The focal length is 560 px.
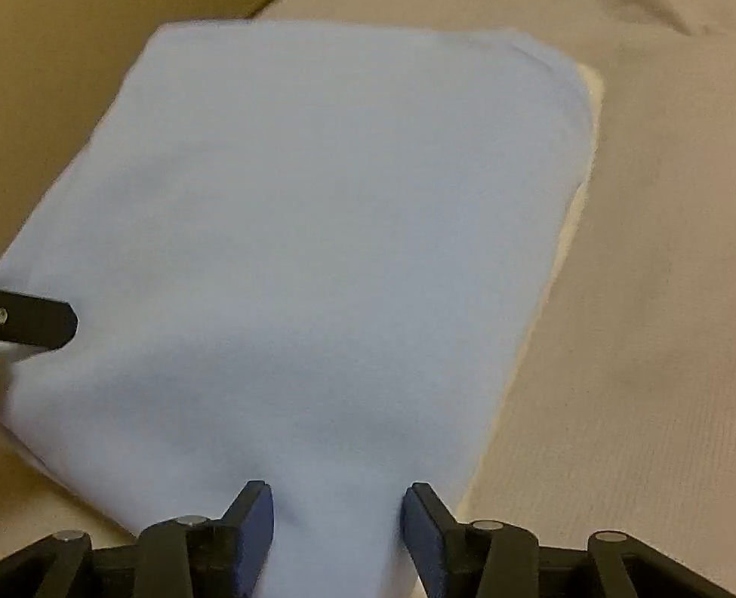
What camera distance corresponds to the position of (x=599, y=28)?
1.093ft

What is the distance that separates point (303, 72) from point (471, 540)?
19.6 centimetres

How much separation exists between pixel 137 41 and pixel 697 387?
56.07 inches

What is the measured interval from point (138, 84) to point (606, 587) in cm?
25.9

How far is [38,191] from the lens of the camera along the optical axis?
114.1 cm

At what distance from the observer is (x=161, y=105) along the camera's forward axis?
0.216 meters

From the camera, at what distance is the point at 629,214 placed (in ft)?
0.820

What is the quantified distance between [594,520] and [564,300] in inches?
3.70

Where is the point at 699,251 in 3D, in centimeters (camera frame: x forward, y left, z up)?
(23.2, -15.7, 2.7)

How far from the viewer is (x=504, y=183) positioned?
199 millimetres

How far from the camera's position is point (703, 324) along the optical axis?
21.4cm

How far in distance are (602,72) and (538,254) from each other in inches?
7.71

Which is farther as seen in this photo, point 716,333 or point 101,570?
point 716,333

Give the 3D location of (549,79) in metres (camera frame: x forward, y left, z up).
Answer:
(0.242, -0.086, 0.105)

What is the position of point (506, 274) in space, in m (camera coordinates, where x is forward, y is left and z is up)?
(0.178, -0.045, 0.009)

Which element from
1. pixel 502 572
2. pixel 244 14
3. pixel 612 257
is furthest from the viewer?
pixel 244 14

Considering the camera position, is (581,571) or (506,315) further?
(506,315)

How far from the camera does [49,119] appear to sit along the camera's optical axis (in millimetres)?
1097

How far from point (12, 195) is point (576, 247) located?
125.0 centimetres

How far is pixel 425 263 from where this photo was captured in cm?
17.4

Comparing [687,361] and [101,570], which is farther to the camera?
[687,361]

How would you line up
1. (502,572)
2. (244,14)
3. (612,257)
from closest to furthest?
(502,572) < (612,257) < (244,14)

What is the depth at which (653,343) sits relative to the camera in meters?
0.215
